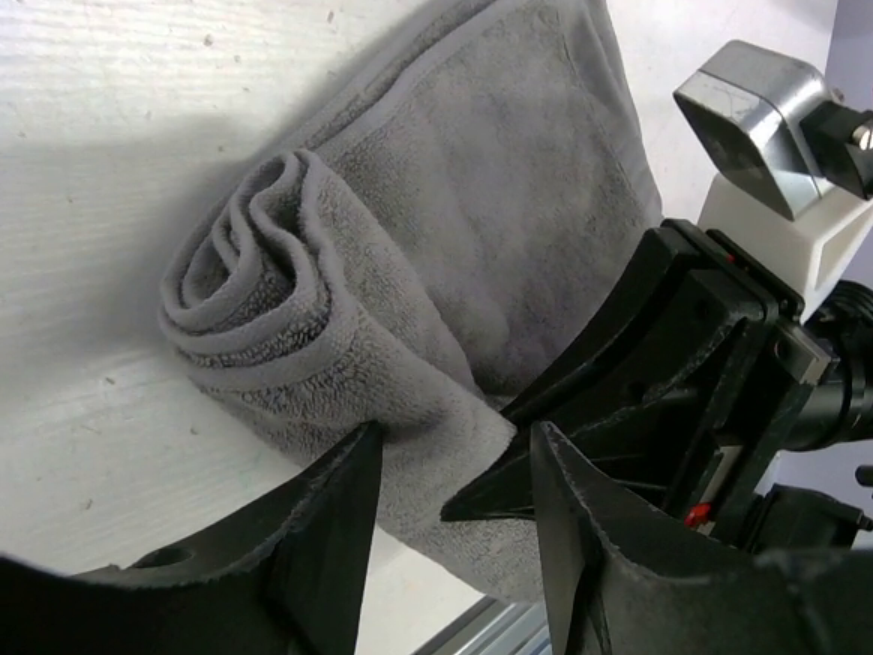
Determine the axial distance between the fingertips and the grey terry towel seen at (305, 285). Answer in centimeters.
0.8 centimetres
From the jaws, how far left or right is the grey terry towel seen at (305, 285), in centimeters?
left by 3.0 centimetres
